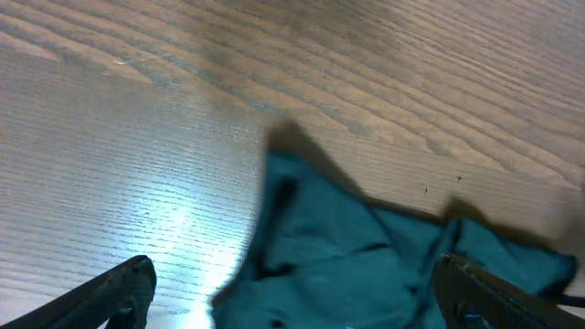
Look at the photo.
Operator: From the jaws, how far left or right is the cloth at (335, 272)?
(1) 3.9 centimetres left (2) 3.9 centimetres right
Robot: 2
Operator: In the camera on the hand, the cloth is how much up or down from the gripper center line?
(1) 13.5 centimetres up (2) 13.5 centimetres down
Robot: 2
Operator: How far forward is the cloth, measured from the fingertips along where the gripper points?
(1) 6.4 centimetres (2) 12.9 centimetres
Robot: 2
